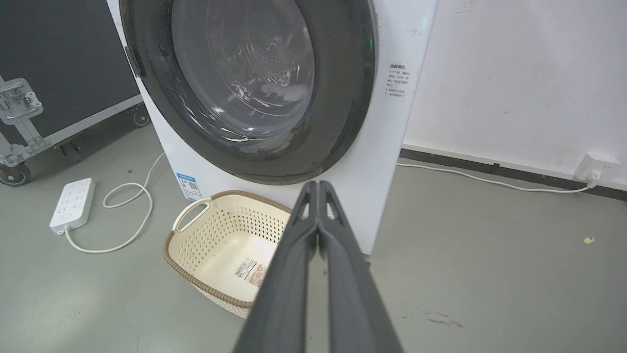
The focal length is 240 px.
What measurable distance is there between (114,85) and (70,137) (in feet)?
0.95

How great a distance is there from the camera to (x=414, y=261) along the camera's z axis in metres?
0.65

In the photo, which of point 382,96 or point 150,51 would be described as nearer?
point 382,96

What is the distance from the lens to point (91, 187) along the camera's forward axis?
0.87 metres

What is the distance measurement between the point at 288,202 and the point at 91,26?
109.4cm

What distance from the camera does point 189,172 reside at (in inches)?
27.26

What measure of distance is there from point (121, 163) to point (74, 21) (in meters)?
0.56

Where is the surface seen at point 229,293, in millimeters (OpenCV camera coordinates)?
(-197, 285, 566)

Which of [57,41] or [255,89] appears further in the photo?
[57,41]

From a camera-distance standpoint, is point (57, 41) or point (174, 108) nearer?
point (174, 108)

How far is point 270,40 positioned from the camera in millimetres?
418

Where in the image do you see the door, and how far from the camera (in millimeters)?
[343, 97], 347 millimeters

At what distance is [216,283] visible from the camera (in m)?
0.59

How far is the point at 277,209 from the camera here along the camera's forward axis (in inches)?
24.05

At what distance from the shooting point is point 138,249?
67.6cm

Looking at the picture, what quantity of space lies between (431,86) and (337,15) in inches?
26.83

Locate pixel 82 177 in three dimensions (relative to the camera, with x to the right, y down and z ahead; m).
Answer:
(-0.942, 0.012, 0.950)

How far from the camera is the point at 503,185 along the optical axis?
87.9 centimetres
